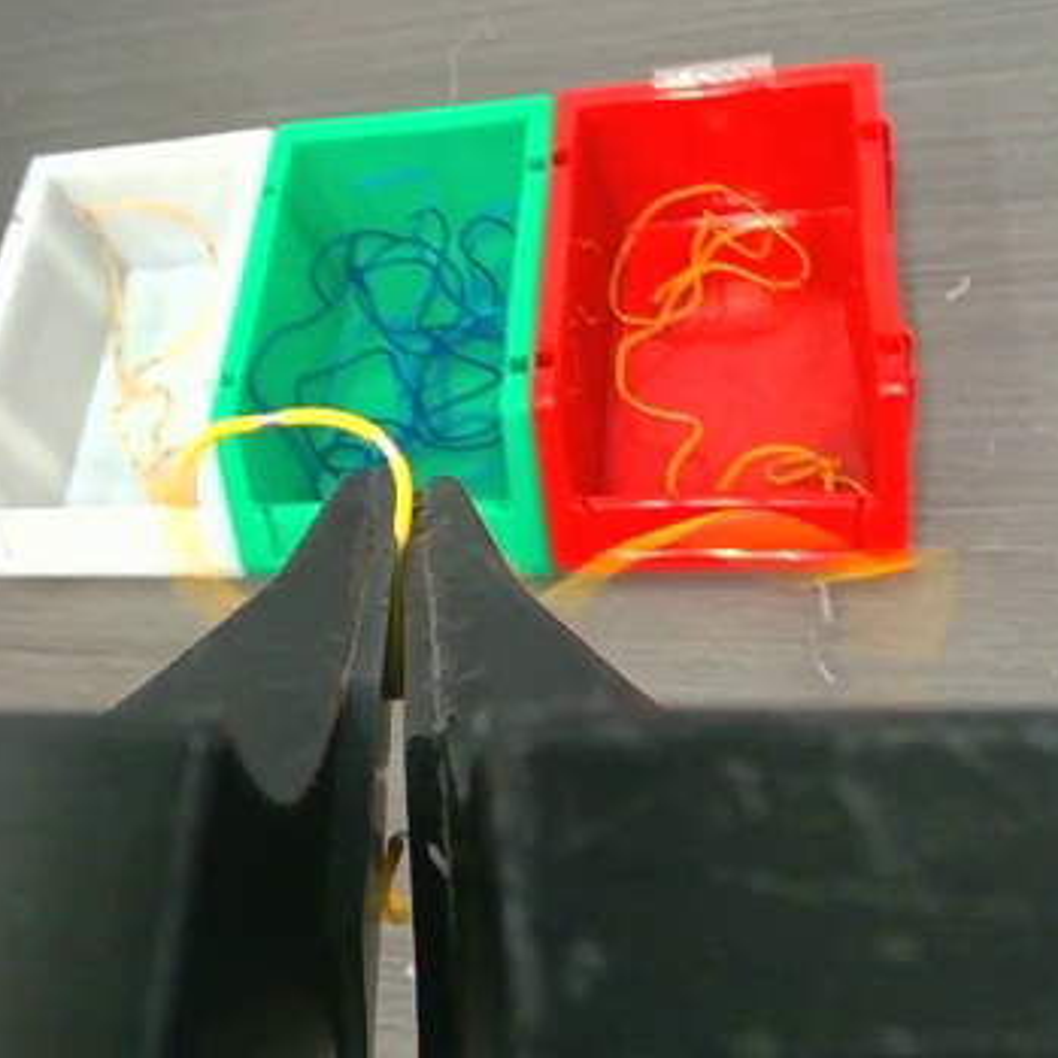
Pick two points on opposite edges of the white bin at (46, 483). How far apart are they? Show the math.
Actual size ≈ 18.6 cm
Edges: (85, 575), (115, 148)
Apparent size = √((115 − 85)² + (575 − 148)²) = 428 px
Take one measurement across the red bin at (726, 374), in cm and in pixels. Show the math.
Actual size ≈ 11.9 cm
Edges: (540, 324), (900, 306)
Apparent size = √((900 − 540)² + (324 − 306)²) = 360 px
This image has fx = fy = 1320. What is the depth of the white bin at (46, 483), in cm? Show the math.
Depth = focal length × actual size ÷ apparent size = 1320 × 18.6 ÷ 428 = 57.4 cm
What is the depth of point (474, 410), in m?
0.533
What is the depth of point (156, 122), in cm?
69.7
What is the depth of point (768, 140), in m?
0.509
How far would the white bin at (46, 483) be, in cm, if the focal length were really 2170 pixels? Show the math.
Depth = focal length × actual size ÷ apparent size = 2170 × 18.6 ÷ 428 = 94.3 cm
